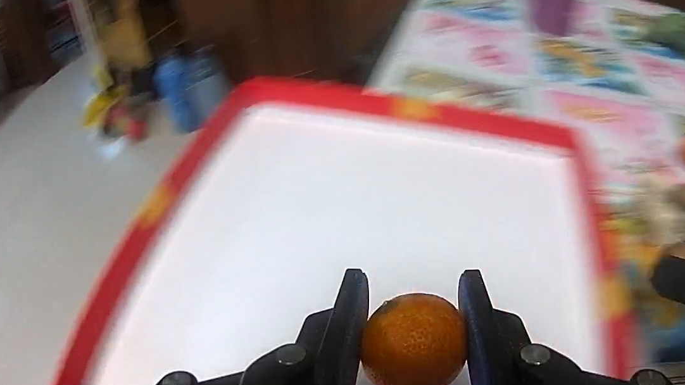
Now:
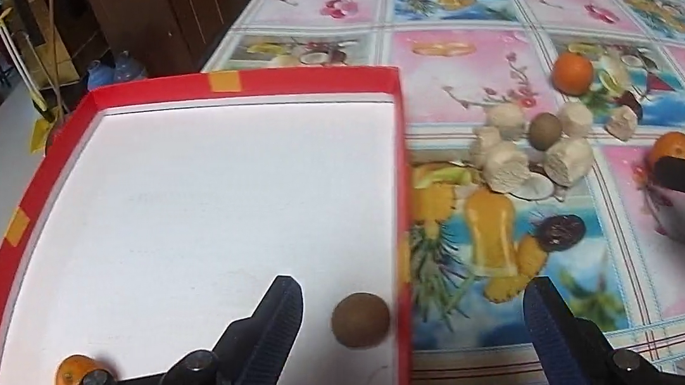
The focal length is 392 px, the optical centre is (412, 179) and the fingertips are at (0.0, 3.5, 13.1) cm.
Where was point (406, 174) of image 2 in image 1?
[595, 223]
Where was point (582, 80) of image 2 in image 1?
out of view
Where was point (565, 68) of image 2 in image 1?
out of view
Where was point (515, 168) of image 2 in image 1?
[670, 227]
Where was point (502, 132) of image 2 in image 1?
[653, 195]
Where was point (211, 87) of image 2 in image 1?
[398, 110]
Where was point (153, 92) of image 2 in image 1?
[321, 101]
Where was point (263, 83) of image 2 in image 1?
[451, 118]
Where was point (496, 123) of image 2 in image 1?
[651, 187]
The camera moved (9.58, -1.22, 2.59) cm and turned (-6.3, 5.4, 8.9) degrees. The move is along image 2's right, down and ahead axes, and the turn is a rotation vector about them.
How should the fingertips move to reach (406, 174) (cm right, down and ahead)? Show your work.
In image 1: (595, 223)
Lens distortion: too large to triangulate
Depth by eye ~ 19.3 cm
Right of the camera = (x - centre x) * depth / focal length = (406 - 412) * 19.3 / 392 = -0.3 cm
Down from the camera = (y - centre y) * depth / focal length = (174 - 179) * 19.3 / 392 = -0.2 cm
From the fingertips = (right, down, depth) - fingertips = (-0.3, -0.2, 19.3) - (0.0, 3.5, 13.1) = (-0.3, -3.7, 6.2) cm
Is that point where the fingertips would close? no
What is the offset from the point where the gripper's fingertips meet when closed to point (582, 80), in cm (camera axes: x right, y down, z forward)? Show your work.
In image 1: out of view, so can't triangulate
Depth by eye ~ 26.6 cm
Right of the camera ~ 12.6 cm
Down from the camera ~ -7.4 cm
From the fingertips = (right, down, depth) - fingertips = (12.6, -7.4, 26.6) - (0.0, 3.5, 13.1) = (12.6, -10.9, 13.5) cm
Is that point where the fingertips would close? no
